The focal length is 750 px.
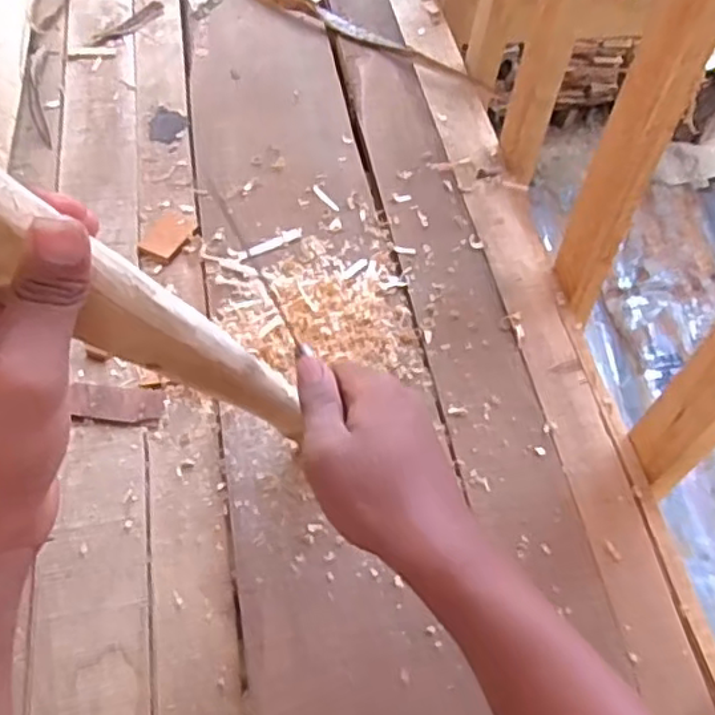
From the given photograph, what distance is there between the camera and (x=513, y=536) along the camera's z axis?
62.2 cm

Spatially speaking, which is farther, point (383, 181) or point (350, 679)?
point (383, 181)

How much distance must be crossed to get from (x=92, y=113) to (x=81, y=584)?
22.22 inches

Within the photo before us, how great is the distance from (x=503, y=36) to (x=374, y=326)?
0.446 m

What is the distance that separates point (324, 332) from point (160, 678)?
0.322 m

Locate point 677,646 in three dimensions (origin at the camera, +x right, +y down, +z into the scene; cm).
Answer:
(24.8, 22.5, 59.2)

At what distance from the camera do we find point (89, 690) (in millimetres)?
530

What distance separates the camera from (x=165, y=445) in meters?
0.643

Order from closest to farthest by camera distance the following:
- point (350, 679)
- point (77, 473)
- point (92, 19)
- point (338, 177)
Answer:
point (350, 679) → point (77, 473) → point (338, 177) → point (92, 19)

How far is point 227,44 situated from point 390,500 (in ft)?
2.579

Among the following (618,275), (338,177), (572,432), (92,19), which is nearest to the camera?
(572,432)

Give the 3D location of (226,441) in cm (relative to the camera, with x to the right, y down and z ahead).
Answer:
(-11.4, 7.3, 64.6)

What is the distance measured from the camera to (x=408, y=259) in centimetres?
77.6

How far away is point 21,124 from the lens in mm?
847

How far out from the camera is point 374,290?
747 mm

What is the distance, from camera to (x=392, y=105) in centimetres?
91.6

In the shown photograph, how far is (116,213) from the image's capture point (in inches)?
31.29

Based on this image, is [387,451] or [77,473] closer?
[387,451]

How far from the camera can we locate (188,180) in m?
0.830

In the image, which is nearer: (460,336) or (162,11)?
(460,336)

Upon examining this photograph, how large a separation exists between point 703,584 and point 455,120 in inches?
30.18

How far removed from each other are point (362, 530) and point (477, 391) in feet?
1.150

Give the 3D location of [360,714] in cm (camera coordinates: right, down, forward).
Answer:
(0.2, 25.2, 53.3)
